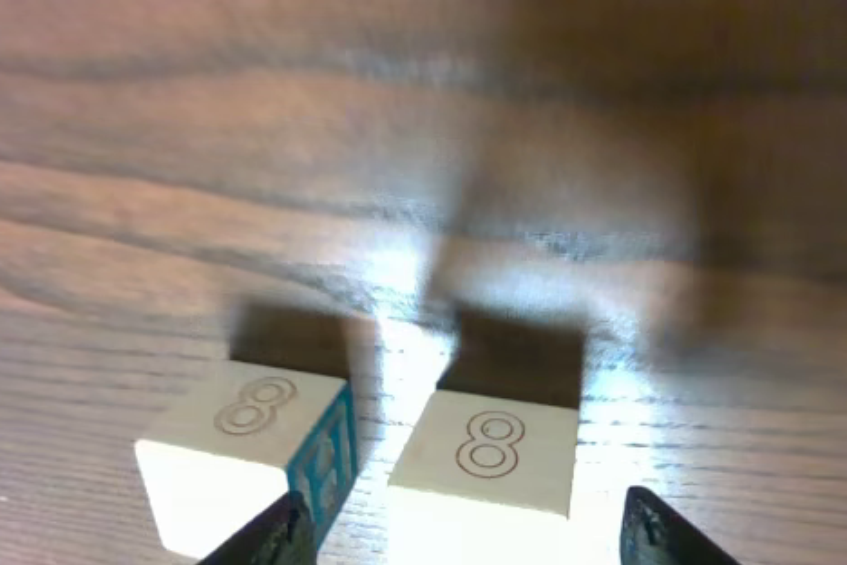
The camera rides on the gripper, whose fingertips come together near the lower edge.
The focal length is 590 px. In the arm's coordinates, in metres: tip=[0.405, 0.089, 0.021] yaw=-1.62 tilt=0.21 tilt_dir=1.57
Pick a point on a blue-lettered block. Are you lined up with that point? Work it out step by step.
Blue-lettered block: pixel (250, 440)
Spot straight below the gripper: (458, 524)
Gap right in the picture ≈ -0.040 m
Gap up in the picture ≈ 0.007 m
Picture right, in the arm's axes = (cos(yaw), sin(yaw)) = (cos(-1.62), sin(-1.62)) = (-0.049, -0.999)
Picture up, in the arm's axes = (-sin(yaw), cos(yaw)) = (0.999, -0.049)
Move = gap right × picture right + gap up × picture up = -0.040 × (-0.049, -0.999) + 0.007 × (0.999, -0.049) = (0.009, 0.040) m
New position = tip + move = (0.405, 0.089) + (0.009, 0.040) = (0.414, 0.129) m
Length of the move = √(0.009² + 0.040²) = 0.041 m
Lined up (within 0.02 m)? 0.041 ≥ 0.02, so no
